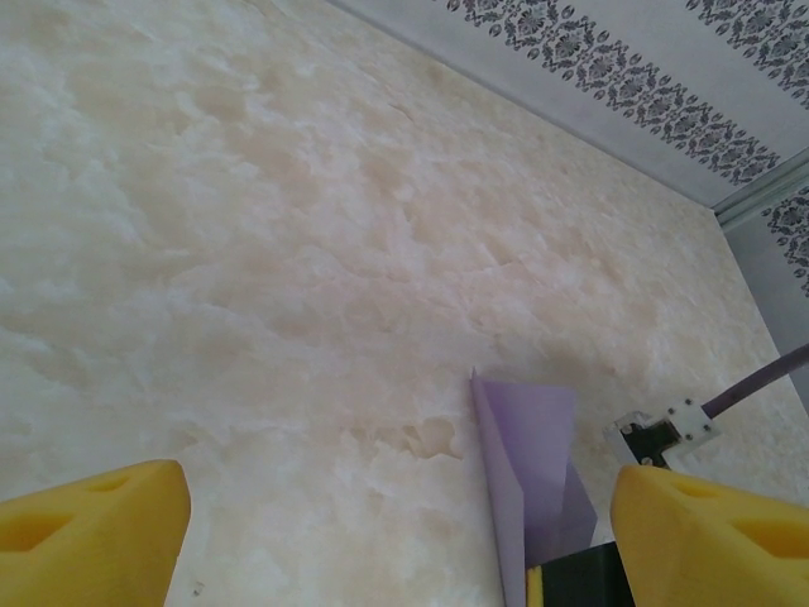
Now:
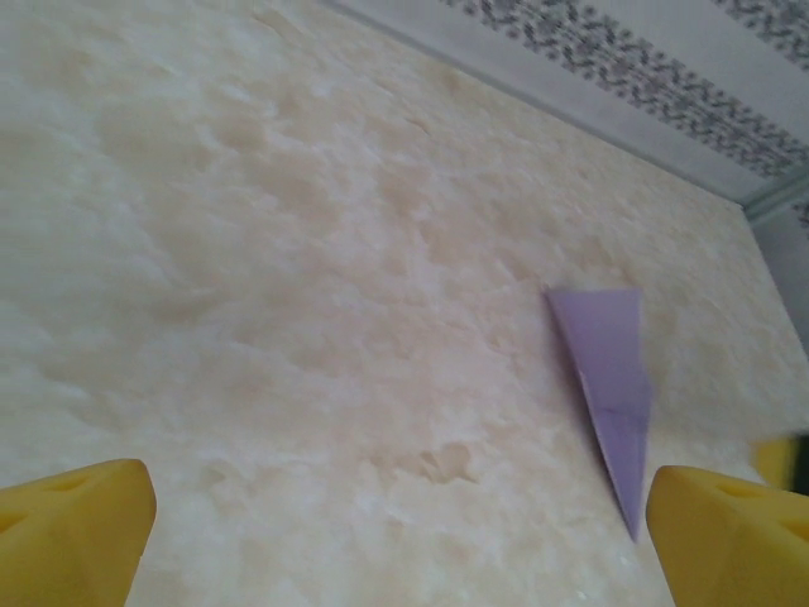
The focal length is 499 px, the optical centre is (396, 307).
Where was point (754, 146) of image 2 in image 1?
[725, 152]
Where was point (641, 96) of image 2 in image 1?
[618, 99]
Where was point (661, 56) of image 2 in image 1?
[638, 59]
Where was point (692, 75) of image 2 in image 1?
[666, 79]
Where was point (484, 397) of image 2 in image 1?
[468, 375]
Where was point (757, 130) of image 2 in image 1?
[728, 137]
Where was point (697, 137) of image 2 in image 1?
[671, 141]
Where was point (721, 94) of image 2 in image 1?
[694, 99]
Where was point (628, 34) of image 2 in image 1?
[606, 35]
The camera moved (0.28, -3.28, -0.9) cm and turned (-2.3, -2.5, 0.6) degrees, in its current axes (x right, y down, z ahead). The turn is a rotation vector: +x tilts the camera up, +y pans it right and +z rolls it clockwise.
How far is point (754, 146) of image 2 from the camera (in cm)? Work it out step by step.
Same point in image 1: (725, 152)
Lens distortion: small
Without the rotation = (725, 152) rotated by (2.3, 2.5, -0.6) degrees = (760, 121)
Parallax in y = 121 - 146 = -25 px
Pixels from centre = 121 - 307 = -186 px
Depth = (focal length * move down - pixels from centre * move ahead) / parallax = (499 * (-3.28) - (-186) * (-0.9)) / (-25) = (-1636.72 - 167.4) / (-25) = -1804.12 / (-25) = 72.2 cm
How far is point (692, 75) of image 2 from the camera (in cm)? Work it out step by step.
Same point in image 1: (666, 79)
Lens distortion: small
Without the rotation = (666, 79) rotated by (2.3, 2.5, -0.6) degrees = (698, 45)
Parallax in y = 45 - 75 = -30 px
Pixels from centre = 45 - 307 = -262 px
Depth = (focal length * move down - pixels from centre * move ahead) / parallax = (499 * (-3.28) - (-262) * (-0.9)) / (-30) = (-1636.72 - 235.8) / (-30) = -1872.52 / (-30) = 62.4 cm
